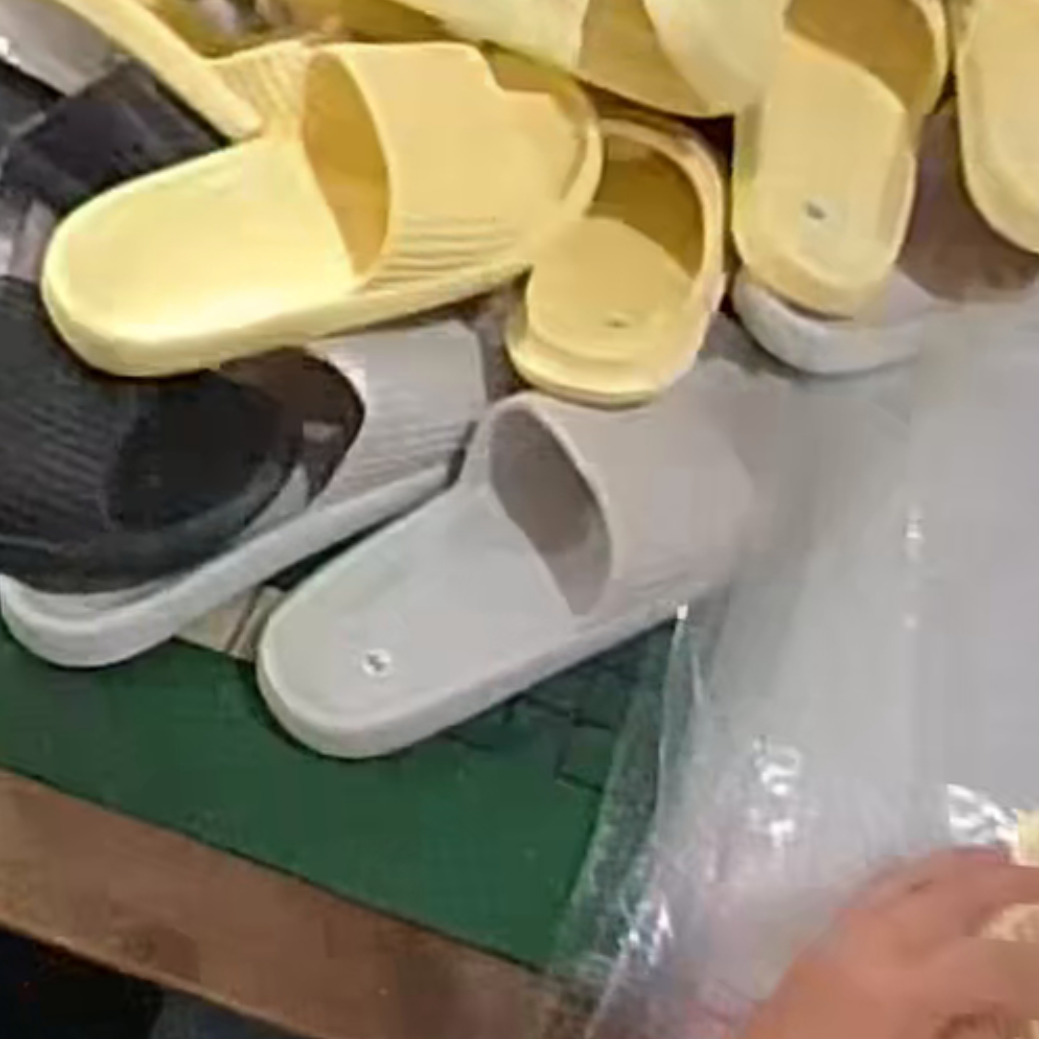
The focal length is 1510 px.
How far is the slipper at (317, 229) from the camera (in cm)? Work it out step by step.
Edge pixels: (41, 266), (597, 124)
Actual span parallel to the image plane ~ 24.6 cm
Span in pixels = sqrt((597 - 41)**2 + (266 - 124)**2) = 574 px
Depth = focal length * actual span / span in pixels = 1510 * 24.6 / 574 = 64.7 cm
